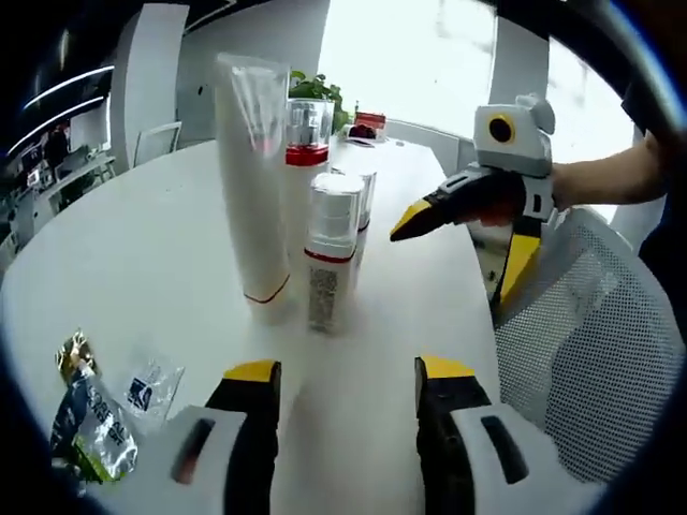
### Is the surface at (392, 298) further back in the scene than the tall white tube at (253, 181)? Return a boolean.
True

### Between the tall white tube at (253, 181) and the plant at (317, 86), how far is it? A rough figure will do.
36 in

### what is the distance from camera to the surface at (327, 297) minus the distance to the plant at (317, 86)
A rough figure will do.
-23 in

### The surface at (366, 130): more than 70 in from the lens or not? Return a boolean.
False

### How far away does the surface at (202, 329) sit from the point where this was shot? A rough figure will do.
6 in

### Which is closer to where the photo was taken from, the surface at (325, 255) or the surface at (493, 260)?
The surface at (325, 255)

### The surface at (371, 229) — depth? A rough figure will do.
13 in

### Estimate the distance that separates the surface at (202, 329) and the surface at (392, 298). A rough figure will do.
7 in

